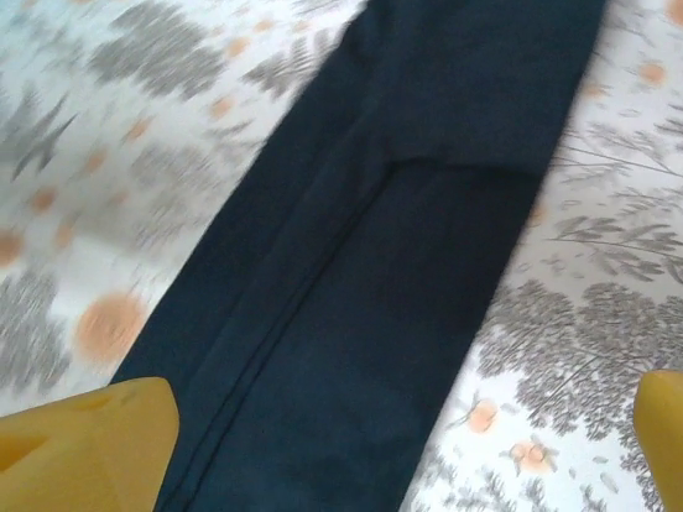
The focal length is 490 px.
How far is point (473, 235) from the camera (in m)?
0.275
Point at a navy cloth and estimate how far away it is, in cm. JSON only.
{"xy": [314, 327], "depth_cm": 26.3}
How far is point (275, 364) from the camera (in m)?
0.257
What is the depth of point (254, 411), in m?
0.247
